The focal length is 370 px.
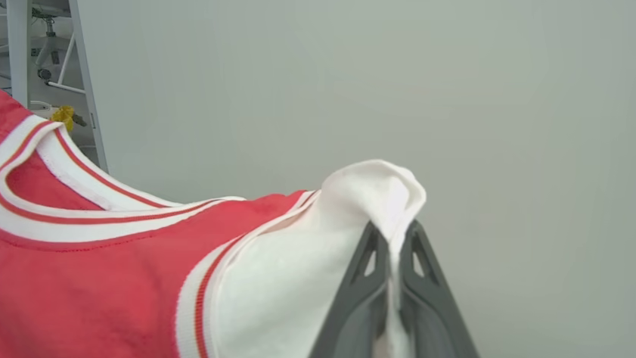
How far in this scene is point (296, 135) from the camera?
0.575 metres

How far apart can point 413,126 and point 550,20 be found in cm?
19.0

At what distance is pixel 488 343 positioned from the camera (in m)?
0.513

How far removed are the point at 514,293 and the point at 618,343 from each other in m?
0.143

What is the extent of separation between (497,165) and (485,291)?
0.621ft

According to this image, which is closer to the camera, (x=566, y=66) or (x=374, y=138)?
(x=566, y=66)

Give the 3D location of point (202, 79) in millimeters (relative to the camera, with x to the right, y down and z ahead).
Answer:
(-182, -159, 639)

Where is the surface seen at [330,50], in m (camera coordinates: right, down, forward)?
(0.017, -0.168, 0.496)

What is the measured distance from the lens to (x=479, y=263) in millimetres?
478

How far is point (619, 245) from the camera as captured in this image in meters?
0.375

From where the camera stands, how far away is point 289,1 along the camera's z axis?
0.504 metres

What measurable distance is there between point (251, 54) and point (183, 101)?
0.180 meters

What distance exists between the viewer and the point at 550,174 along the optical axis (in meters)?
0.394

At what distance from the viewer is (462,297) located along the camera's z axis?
51.0 centimetres

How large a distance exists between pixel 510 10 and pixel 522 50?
0.042 m

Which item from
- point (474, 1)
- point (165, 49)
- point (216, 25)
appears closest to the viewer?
point (474, 1)

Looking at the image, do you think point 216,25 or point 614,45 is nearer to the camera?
point 614,45

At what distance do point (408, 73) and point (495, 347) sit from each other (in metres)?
0.416

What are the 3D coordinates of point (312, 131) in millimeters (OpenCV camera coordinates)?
(-6, -69, 555)

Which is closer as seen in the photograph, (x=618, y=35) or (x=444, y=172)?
(x=618, y=35)

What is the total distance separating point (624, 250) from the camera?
1.228 ft

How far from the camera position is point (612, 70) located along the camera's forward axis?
33.0cm

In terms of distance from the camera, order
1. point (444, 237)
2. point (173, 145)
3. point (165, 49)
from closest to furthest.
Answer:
point (444, 237)
point (165, 49)
point (173, 145)
